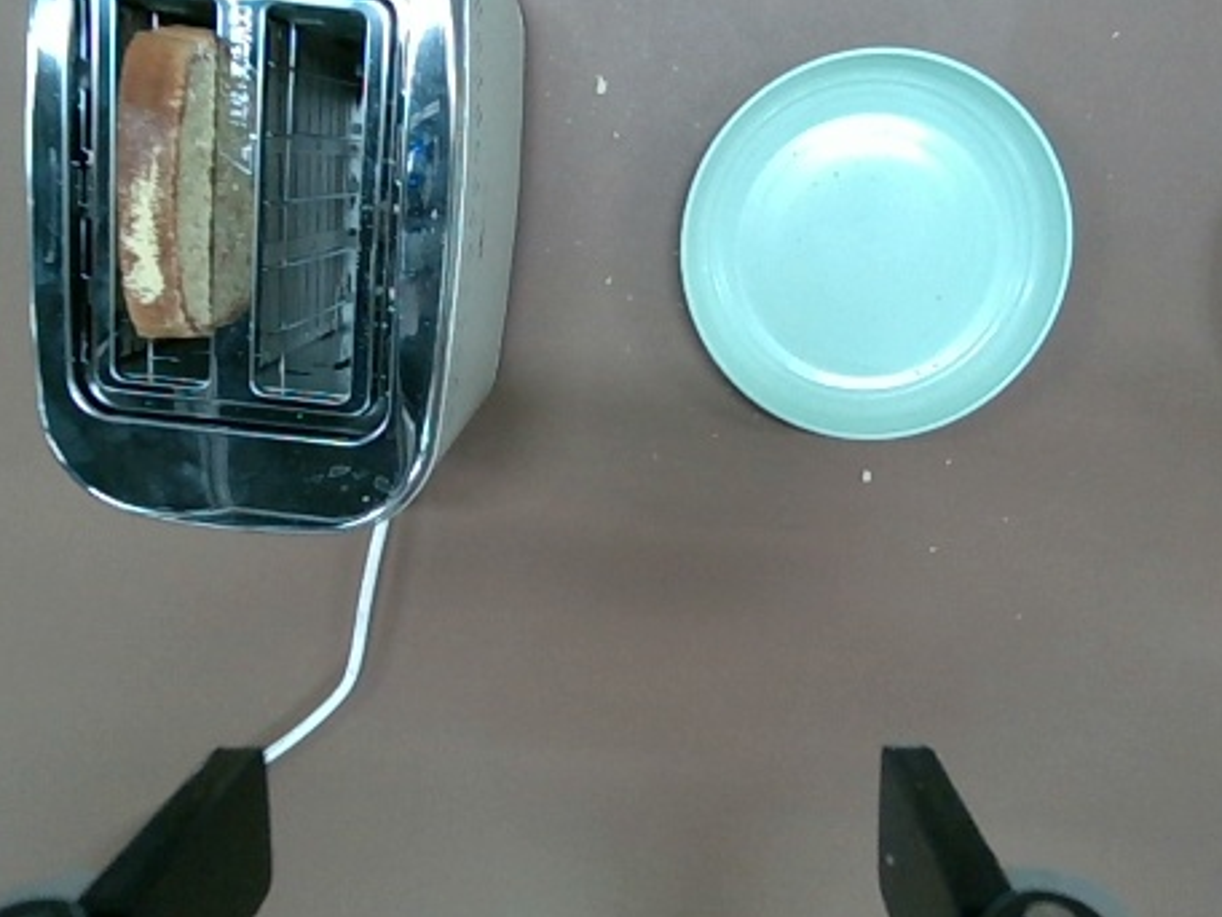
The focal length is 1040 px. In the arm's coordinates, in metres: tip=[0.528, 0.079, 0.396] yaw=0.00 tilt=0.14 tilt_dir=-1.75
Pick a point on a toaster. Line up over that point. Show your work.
Toaster: at (478, 73)
Spot straight below the gripper: (642, 319)
Error right in the picture ≈ -0.056 m
Error up in the picture ≈ 0.121 m
Picture right, in the arm's axes = (cos(yaw), sin(yaw)) = (cos(0.00), sin(0.00)) = (1.000, 0.000)
Picture up, in the arm's axes = (-sin(yaw), cos(yaw)) = (0.000, 1.000)
Move = error right · picture right + error up · picture up = -0.056 · (1.000, 0.000) + 0.121 · (0.000, 1.000) = (-0.056, 0.121) m
Goal = tip + move = (0.528, 0.079) + (-0.056, 0.121) = (0.472, 0.200) m
Length of the move = √((-0.056)² + 0.121²) = 0.133 m
Lined up before moving (within 0.02 m)? 0.133 ≥ 0.02, so no
